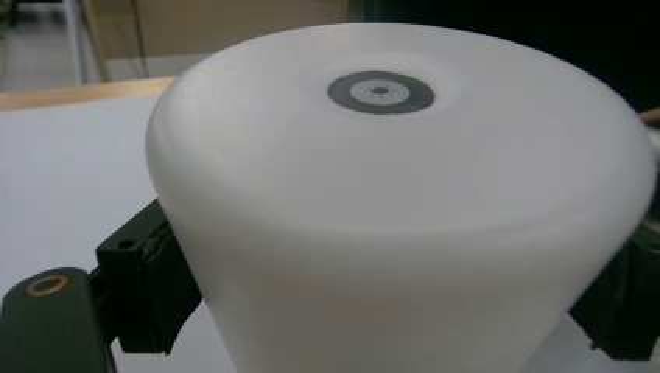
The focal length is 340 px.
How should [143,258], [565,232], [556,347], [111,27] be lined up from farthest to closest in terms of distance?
[111,27] > [556,347] > [143,258] > [565,232]

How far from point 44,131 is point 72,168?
6.9 cm

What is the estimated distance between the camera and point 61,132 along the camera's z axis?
28.2cm

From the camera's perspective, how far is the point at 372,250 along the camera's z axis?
0.045m

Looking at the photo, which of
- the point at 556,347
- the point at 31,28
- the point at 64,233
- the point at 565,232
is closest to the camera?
the point at 565,232

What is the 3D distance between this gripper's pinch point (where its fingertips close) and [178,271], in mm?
59

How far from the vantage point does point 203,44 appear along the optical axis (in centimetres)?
151.0

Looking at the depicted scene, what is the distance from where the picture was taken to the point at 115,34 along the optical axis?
1.321m

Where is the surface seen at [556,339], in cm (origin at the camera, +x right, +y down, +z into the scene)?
(12.1, 8.2, 17.9)

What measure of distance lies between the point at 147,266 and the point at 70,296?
13 mm

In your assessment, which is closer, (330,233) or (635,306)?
(330,233)

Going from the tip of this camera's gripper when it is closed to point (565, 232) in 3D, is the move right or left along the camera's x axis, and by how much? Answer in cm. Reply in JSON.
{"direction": "right", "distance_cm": 2.3}

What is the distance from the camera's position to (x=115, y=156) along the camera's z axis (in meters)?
0.265

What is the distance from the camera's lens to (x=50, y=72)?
194.6 centimetres

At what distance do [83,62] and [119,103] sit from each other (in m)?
1.438

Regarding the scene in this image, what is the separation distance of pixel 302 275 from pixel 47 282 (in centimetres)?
5.3

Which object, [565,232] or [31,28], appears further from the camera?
[31,28]

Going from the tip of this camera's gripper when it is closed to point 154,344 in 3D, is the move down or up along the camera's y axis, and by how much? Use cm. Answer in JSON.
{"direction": "down", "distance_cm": 2.7}

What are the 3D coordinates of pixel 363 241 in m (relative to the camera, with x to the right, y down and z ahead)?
(0.004, 0.007, 0.045)

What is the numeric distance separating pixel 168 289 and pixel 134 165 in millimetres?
221

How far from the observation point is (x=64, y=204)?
8.57 inches

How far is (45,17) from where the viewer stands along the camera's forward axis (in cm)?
276.5

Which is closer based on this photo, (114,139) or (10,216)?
(10,216)

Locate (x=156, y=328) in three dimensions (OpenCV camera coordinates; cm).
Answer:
(-3.7, 3.1, 7.2)

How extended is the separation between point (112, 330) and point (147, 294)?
10 millimetres

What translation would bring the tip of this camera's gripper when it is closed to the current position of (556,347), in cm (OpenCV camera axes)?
(10.9, 7.7, 6.2)

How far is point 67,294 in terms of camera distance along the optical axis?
0.060 metres
